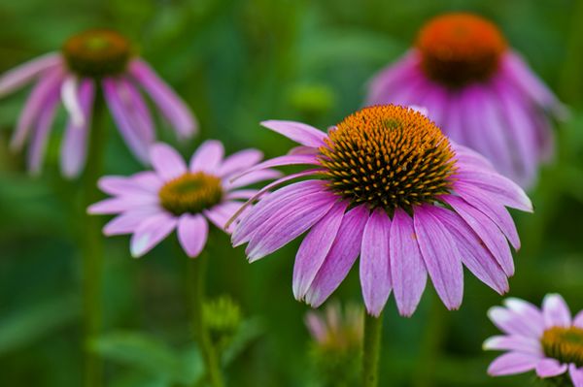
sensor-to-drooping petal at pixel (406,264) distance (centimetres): 31.9
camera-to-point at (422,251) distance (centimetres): 32.2
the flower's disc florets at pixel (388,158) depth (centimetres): 34.5
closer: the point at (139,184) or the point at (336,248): point at (336,248)
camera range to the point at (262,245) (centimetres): 32.7
